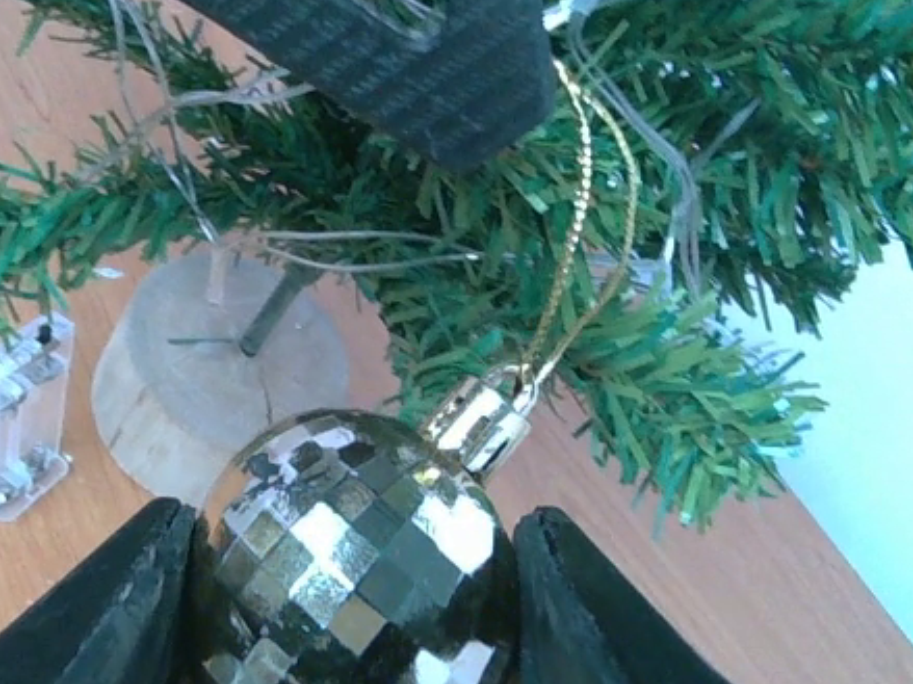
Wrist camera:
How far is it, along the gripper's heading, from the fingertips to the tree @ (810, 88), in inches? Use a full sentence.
The forward distance from the fingertips along the gripper's pointing direction to the tree @ (810, 88) is 3 inches.

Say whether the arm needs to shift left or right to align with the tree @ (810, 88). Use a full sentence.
The tree @ (810, 88) lies to the gripper's right.

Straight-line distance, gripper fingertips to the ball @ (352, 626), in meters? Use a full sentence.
From the end effector fingertips to the ball @ (352, 626) it is 0.02 meters.

